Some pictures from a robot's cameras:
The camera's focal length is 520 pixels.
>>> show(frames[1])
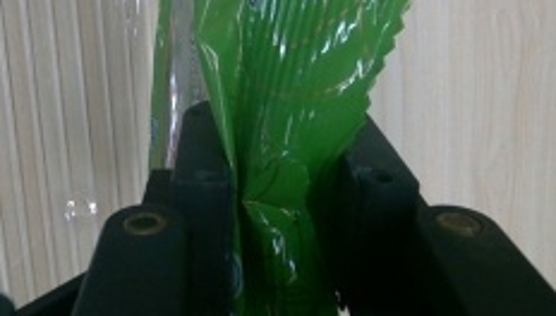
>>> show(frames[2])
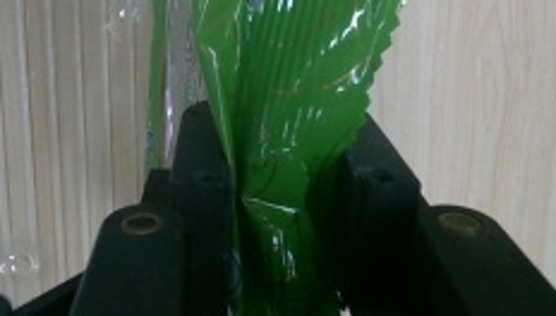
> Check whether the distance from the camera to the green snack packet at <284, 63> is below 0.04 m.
no
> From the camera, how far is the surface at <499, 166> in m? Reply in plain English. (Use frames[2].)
Maybe 0.288 m.
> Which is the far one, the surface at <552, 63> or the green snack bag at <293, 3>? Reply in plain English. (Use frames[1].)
Farther: the surface at <552, 63>
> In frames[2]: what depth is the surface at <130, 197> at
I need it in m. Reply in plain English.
0.217 m, roughly.
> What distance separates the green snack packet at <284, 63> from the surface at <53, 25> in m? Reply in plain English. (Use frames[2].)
About 0.151 m.
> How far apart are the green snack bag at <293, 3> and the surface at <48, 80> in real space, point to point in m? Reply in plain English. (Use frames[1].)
Best guess: 0.172 m.
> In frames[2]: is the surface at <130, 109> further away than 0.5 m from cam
no
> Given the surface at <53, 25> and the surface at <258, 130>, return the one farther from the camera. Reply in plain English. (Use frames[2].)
The surface at <53, 25> is the more distant one.
